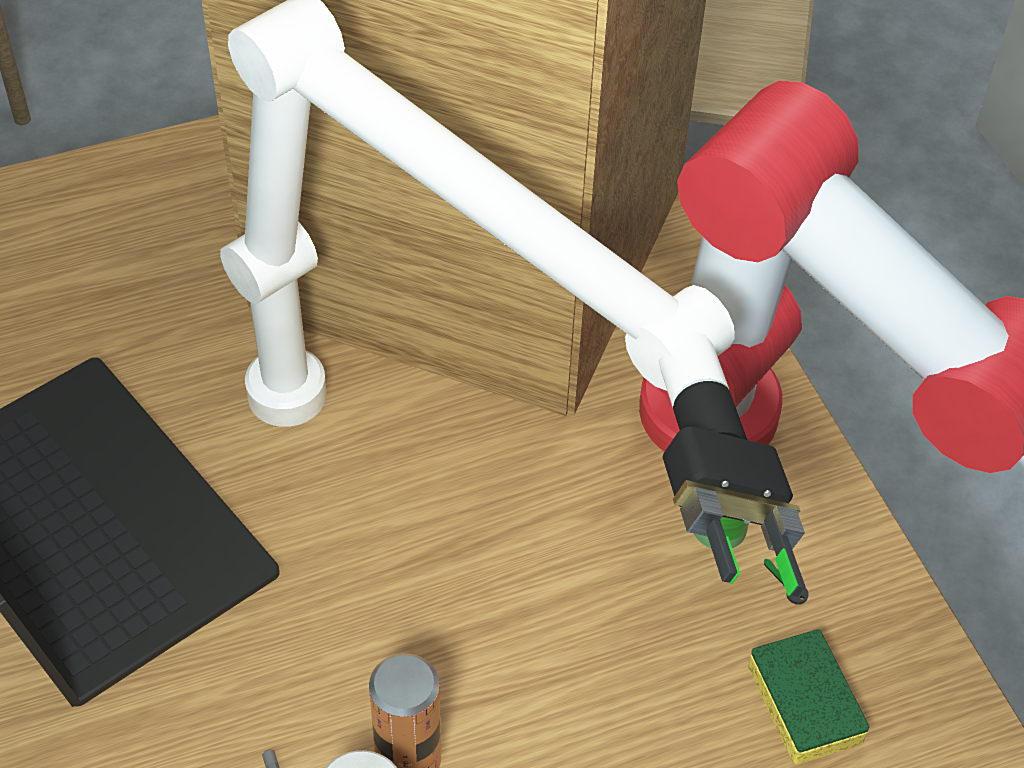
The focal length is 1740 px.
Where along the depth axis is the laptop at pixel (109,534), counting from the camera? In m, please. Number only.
1.53
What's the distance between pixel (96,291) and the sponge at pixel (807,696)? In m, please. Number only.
0.79
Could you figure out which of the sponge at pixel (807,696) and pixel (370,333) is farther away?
pixel (370,333)
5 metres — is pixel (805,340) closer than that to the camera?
yep
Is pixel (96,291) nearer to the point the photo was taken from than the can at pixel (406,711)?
nope
